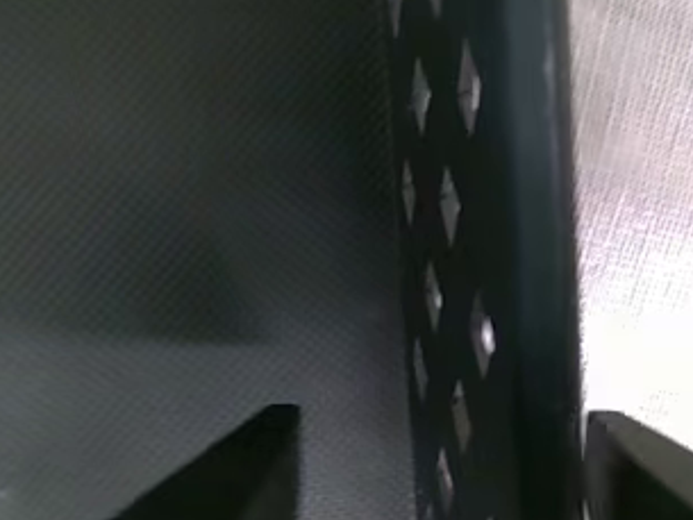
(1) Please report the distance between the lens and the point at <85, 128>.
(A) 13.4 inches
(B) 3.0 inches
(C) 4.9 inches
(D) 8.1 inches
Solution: C
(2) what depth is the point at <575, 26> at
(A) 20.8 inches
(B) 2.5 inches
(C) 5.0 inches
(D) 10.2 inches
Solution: C
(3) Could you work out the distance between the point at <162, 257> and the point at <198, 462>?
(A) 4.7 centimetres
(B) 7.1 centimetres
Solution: A
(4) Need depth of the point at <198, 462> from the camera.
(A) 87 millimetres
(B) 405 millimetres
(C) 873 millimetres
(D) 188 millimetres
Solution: A
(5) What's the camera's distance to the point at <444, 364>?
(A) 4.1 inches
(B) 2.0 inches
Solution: A
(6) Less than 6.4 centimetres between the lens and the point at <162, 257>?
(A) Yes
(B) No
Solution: B
